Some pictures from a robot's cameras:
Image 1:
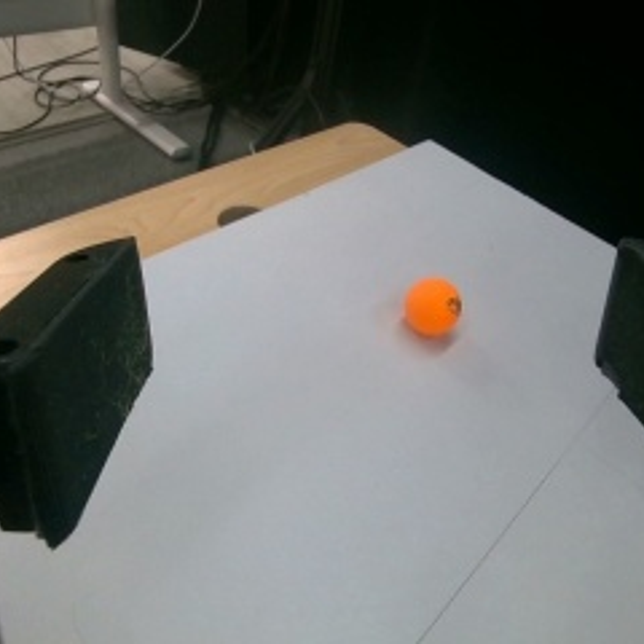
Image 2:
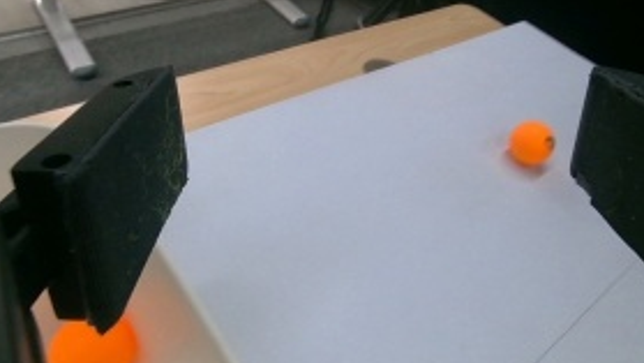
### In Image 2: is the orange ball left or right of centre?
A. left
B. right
B.

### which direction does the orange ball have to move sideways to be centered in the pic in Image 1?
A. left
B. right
A.

